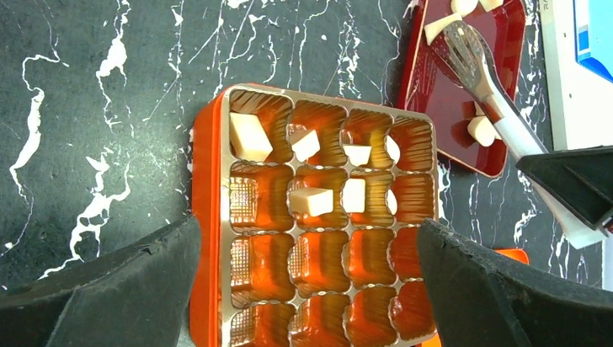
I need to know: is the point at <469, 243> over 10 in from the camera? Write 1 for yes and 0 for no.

0

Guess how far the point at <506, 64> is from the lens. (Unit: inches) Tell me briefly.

That's 17.7 in.

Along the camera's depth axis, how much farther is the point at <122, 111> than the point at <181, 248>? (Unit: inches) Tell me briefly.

It's 4.4 in deeper.

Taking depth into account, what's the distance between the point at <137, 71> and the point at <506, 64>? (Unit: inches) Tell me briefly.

Somewhere around 16.6 in.

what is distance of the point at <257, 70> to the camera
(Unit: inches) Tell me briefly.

The point at <257, 70> sits about 11.4 in away.

